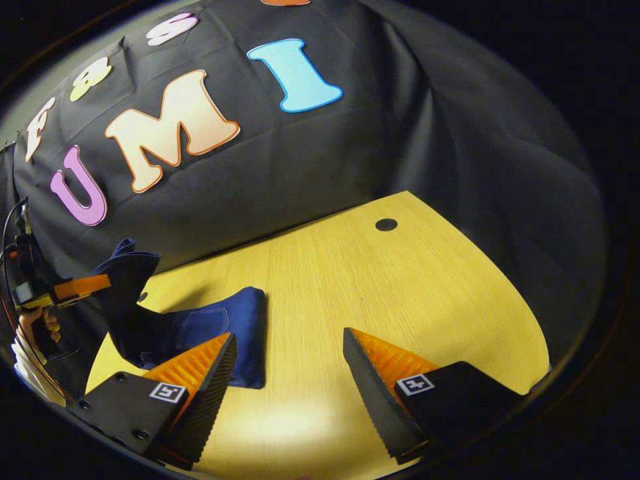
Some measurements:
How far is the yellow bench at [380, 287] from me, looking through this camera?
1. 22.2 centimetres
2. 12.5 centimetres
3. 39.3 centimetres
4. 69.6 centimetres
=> 3
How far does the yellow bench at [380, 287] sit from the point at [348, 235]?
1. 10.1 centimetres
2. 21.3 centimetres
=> 2
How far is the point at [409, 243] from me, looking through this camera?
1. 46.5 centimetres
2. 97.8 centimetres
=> 1
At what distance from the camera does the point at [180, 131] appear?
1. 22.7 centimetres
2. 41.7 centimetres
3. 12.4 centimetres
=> 2
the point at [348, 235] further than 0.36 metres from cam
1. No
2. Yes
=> 2
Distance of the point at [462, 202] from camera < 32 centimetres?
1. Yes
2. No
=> 2
